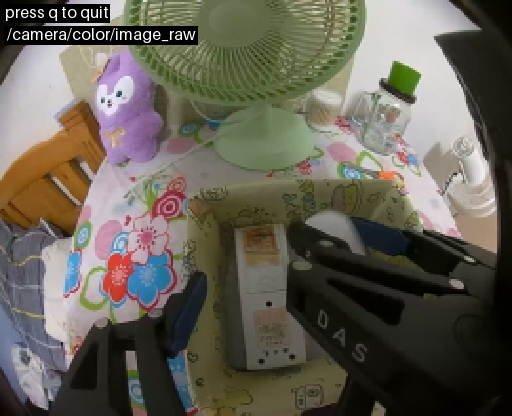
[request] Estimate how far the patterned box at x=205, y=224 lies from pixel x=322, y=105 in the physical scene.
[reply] 30 centimeters
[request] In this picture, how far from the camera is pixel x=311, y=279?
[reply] 6 centimeters
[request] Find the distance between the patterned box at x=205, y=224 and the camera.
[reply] 15 centimeters
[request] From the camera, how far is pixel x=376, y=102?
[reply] 24 centimeters
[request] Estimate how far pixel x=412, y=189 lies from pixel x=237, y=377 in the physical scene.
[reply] 38 centimeters
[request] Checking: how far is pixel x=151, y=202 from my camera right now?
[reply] 26 centimeters
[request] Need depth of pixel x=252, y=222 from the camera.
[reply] 17 centimeters
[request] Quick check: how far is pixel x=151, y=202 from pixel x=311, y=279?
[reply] 27 centimeters
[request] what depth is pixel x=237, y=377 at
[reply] 12 centimeters
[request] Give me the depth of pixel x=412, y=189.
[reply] 28 centimeters
